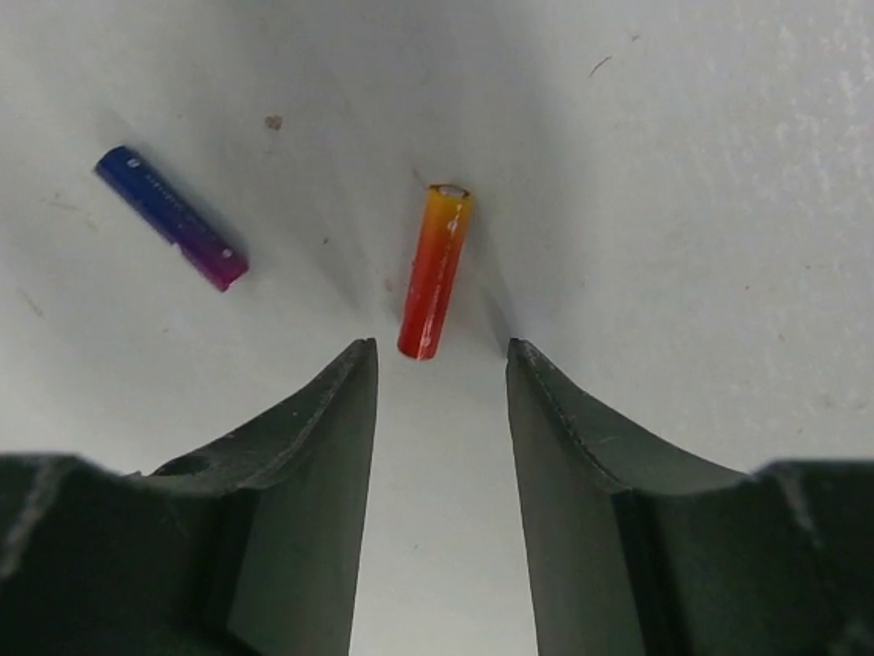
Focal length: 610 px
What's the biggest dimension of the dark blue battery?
About 4.2 cm.
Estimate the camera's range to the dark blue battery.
About 14.7 cm.
